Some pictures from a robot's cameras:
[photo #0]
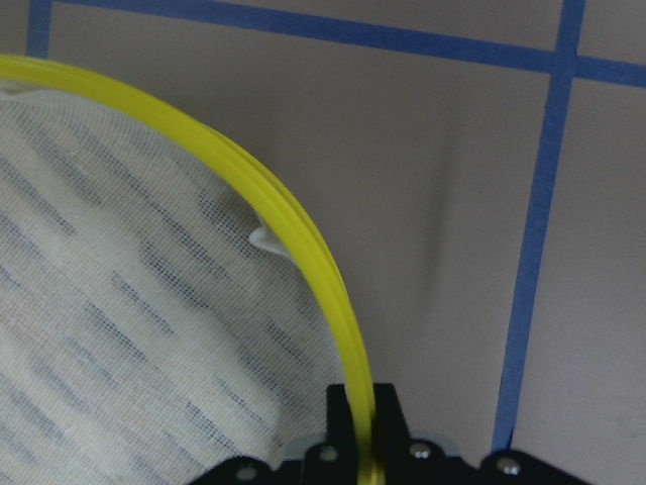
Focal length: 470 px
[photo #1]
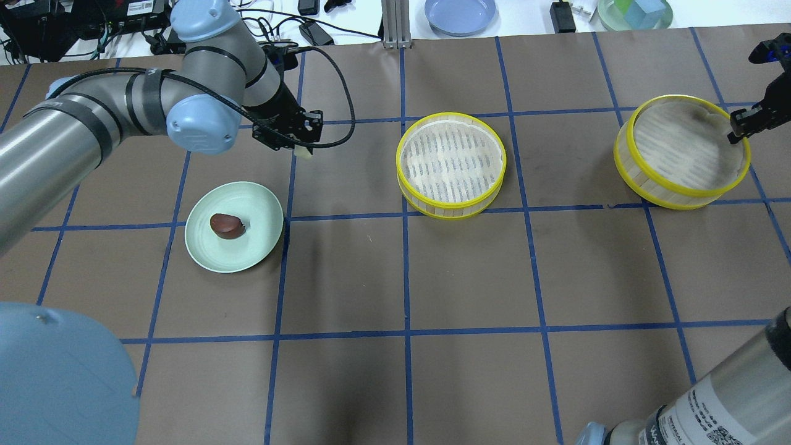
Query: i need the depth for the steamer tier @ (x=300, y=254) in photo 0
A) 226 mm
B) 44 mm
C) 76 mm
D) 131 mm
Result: D
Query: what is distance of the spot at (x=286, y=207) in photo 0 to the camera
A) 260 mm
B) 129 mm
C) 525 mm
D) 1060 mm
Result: B
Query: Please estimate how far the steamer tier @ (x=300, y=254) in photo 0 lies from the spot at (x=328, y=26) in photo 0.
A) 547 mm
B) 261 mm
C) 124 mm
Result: C
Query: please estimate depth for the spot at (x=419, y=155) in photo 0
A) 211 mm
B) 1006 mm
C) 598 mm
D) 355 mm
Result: A
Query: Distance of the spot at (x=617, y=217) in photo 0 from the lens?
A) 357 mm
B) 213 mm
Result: B
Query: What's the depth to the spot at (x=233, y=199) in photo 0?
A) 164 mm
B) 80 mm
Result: A
